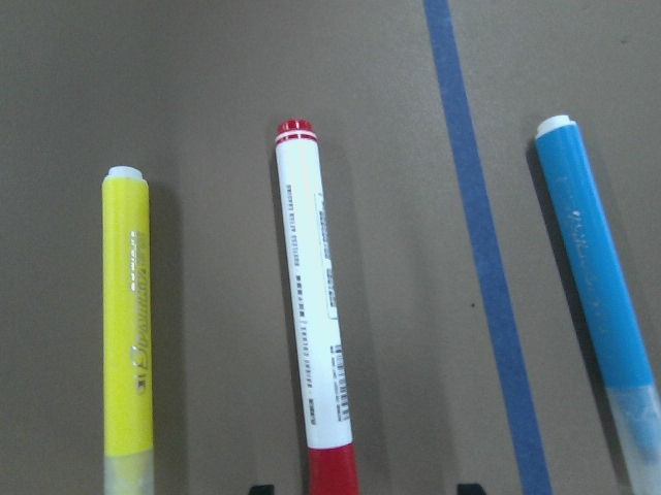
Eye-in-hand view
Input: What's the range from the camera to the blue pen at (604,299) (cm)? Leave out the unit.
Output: 16.2
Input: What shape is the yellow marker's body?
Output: The yellow marker's body is a long, thin cylinder.
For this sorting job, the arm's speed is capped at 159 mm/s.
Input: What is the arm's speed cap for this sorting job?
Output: The arm's speed is capped at 159 mm/s.
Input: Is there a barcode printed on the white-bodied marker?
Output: Yes, there is.
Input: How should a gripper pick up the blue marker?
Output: Pinch gently across its barrel.
